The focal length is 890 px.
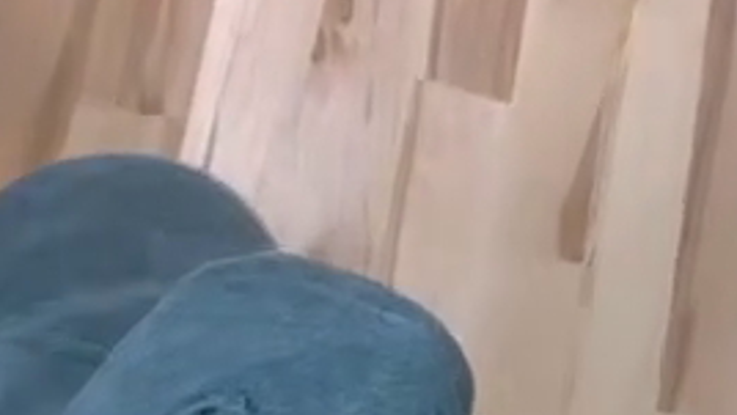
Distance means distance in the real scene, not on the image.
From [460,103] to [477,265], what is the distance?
7.3 cm

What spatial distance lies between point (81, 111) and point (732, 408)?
309 mm

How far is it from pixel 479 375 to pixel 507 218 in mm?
70

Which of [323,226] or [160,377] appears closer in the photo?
[160,377]

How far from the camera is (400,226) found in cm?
38.1

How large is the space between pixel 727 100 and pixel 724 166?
0.032 m

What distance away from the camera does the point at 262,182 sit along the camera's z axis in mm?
374

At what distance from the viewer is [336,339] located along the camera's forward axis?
0.103 metres

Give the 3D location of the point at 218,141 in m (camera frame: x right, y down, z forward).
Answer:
(-0.062, -0.026, 0.375)

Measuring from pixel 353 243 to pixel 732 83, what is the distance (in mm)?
202

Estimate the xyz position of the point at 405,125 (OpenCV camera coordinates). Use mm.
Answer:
(16, -35, 392)

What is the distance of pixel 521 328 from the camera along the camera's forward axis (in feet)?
1.249

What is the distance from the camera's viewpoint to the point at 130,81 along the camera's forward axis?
1.225 ft

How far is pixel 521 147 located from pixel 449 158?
0.034m

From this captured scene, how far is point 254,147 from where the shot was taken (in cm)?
37.7

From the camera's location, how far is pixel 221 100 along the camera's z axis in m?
0.379

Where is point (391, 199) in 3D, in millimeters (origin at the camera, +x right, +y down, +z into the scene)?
(10, -3, 383)

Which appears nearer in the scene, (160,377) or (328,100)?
(160,377)

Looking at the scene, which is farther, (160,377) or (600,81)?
(600,81)

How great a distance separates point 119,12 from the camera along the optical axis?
0.380m

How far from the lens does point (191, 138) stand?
1.222 ft
